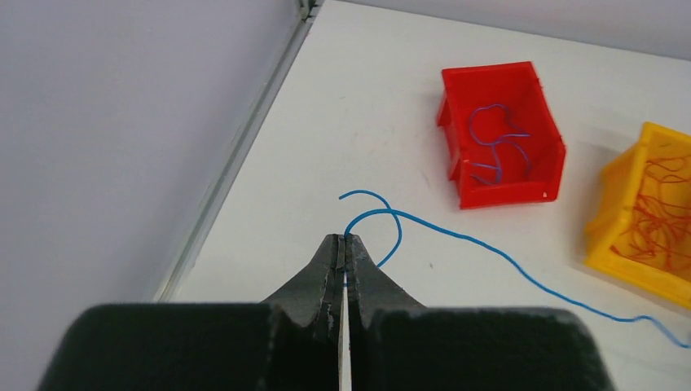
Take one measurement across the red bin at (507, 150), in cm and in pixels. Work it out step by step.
Real span ≈ 18.1 cm
Opposite edges: (495, 65), (507, 204)
Span in the image = √((507 - 495)² + (204 - 65)²) = 140 px
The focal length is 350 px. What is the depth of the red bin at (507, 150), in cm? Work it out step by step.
Distance from the camera = focal length × real span / span in the image = 350 × 18.1 / 140 = 45.3 cm
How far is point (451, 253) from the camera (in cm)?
44.8
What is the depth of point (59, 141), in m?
0.323
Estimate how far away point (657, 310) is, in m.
0.397
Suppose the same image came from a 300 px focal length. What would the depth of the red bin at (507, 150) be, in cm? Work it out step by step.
Distance from the camera = focal length × real span / span in the image = 300 × 18.1 / 140 = 38.8 cm
